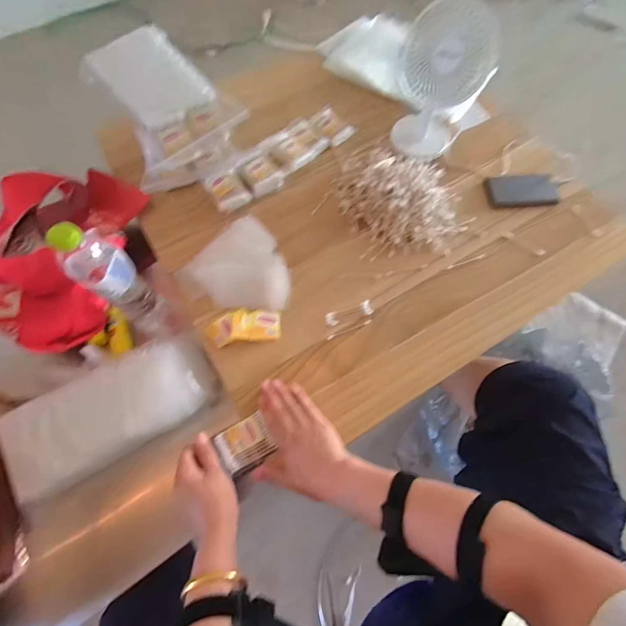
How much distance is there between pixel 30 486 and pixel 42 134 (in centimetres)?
212.7

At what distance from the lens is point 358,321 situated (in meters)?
0.545

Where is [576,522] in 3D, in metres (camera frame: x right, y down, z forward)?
(0.300, 0.238, 0.361)

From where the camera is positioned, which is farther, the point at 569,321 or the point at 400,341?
the point at 569,321

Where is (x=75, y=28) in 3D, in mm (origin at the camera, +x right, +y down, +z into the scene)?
(-1188, -1426, 1826)

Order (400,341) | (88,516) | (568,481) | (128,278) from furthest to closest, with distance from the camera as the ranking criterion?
(88,516), (400,341), (128,278), (568,481)

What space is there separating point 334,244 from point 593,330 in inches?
42.45

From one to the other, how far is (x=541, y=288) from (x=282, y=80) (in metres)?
0.695

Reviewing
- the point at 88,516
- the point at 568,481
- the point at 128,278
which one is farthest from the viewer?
the point at 88,516

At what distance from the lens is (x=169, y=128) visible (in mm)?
540

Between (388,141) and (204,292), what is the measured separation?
1.550ft

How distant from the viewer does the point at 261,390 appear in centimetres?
49.9

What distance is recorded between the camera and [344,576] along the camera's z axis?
82.8cm

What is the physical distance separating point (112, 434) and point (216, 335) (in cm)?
19.9

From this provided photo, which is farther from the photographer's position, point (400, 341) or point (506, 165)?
point (506, 165)

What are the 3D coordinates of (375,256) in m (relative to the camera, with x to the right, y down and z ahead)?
(0.108, -0.097, 0.584)

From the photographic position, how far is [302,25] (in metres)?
1.814

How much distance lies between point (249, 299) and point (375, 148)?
15.85 inches

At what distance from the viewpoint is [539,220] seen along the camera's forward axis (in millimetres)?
614

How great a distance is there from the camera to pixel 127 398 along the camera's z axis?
0.515 m

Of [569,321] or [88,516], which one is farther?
[569,321]

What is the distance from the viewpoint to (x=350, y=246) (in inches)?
23.27

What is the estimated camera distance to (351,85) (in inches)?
30.34
